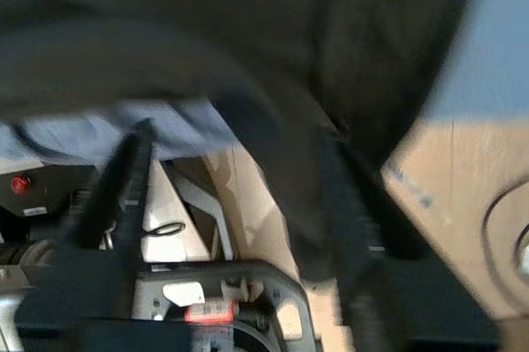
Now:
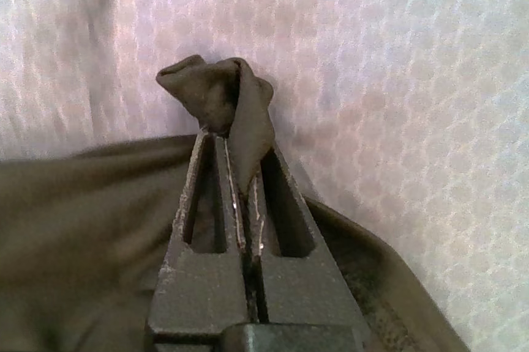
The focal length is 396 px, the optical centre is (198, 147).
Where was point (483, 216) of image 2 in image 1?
out of view
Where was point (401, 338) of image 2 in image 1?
out of view
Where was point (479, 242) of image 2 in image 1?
out of view
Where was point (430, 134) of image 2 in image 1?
out of view
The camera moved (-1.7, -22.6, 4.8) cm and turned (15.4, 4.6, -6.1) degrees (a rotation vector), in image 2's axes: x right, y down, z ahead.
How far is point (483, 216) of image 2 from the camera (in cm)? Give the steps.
Match in image 1: out of view, so can't triangulate
Estimated depth ~ 12.9 cm
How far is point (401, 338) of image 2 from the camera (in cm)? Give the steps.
Match in image 1: out of view, so can't triangulate
Estimated depth ~ 12.0 cm
